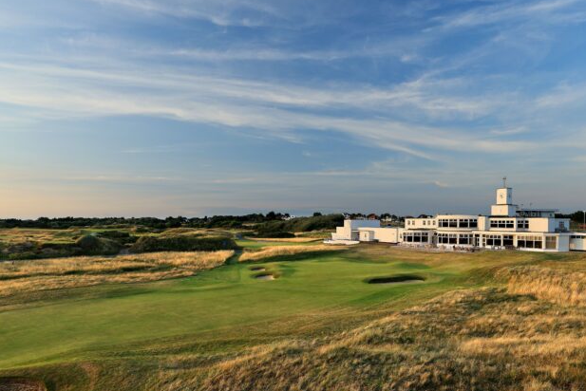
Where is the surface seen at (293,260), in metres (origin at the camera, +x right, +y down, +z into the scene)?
(-0.25, 7.11, 43.32)

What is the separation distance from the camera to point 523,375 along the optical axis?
9.43 m

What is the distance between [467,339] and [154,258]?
35920 millimetres

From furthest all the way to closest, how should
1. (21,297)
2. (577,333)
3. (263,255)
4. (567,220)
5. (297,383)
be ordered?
(567,220)
(263,255)
(21,297)
(577,333)
(297,383)

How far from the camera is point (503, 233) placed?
5645 cm

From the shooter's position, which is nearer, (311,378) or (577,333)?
(311,378)

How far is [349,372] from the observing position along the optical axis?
9321mm

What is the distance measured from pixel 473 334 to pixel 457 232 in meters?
48.2

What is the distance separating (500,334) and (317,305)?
812 centimetres

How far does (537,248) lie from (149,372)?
54613mm

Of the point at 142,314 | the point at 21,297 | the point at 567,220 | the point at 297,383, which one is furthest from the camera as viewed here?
the point at 567,220

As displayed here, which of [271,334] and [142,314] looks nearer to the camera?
[271,334]

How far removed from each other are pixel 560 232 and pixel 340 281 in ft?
124

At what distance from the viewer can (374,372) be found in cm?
936

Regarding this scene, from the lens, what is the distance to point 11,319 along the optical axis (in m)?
16.1

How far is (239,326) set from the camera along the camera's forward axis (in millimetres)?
15682

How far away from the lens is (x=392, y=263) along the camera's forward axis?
132ft

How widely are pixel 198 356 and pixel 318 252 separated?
36.2 m

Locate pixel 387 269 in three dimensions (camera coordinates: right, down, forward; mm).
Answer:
(7657, 6363, 35116)

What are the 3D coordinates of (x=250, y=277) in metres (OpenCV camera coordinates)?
(-3.57, 6.72, 32.20)

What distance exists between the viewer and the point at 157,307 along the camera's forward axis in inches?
756

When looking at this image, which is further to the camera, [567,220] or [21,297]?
[567,220]

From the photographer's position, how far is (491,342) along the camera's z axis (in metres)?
13.1
